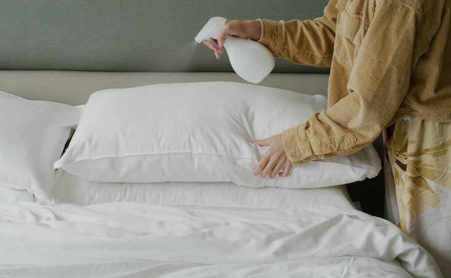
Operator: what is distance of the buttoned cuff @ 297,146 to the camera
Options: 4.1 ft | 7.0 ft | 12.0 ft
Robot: 4.1 ft
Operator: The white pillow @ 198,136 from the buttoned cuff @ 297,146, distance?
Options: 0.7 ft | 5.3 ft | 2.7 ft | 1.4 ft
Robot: 0.7 ft
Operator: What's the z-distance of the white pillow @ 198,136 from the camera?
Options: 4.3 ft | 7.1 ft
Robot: 4.3 ft
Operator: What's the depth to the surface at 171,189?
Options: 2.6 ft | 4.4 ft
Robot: 4.4 ft
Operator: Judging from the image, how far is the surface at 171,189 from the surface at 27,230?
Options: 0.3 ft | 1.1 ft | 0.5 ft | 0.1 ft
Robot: 1.1 ft
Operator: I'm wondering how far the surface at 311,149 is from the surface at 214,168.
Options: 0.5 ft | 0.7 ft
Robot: 0.7 ft
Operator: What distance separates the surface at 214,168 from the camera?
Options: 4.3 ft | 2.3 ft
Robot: 4.3 ft
